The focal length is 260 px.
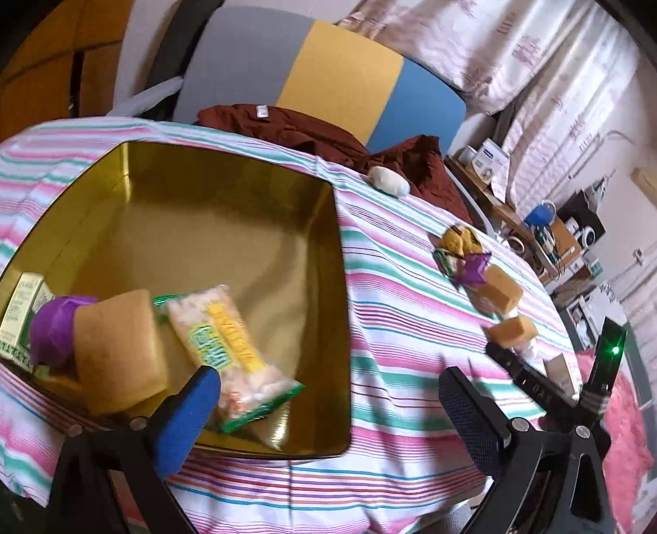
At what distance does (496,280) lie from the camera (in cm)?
36.7

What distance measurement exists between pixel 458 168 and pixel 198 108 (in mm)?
1239

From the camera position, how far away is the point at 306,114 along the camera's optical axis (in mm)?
841

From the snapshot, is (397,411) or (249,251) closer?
(397,411)

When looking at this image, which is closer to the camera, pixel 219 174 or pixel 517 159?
pixel 219 174

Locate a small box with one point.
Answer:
(18, 313)

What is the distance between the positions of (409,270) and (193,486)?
0.340m

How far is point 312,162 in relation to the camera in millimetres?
442

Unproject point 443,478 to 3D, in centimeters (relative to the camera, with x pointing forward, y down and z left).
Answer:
(16.4, 19.3, -10.9)

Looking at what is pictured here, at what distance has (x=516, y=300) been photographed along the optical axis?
13.41 inches

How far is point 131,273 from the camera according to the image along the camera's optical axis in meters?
0.181

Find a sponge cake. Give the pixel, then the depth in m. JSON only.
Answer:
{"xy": [118, 347], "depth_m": 0.111}

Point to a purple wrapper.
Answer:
(54, 326)

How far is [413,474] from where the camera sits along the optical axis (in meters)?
0.161

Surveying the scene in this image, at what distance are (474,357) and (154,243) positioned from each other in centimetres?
39.5

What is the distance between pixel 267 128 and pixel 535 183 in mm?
1647

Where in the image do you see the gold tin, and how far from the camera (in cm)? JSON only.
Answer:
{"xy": [228, 231], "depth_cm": 25.7}

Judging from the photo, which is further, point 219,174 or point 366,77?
point 366,77

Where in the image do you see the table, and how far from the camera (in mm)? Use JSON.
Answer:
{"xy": [415, 364], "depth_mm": 241}

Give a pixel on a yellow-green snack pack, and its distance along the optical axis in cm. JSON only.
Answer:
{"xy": [228, 355], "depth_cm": 14.5}

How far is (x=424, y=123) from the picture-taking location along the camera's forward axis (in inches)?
36.23

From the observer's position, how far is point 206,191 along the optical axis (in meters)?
0.284

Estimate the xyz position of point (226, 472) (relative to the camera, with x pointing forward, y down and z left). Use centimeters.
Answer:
(11.8, 12.9, 6.6)
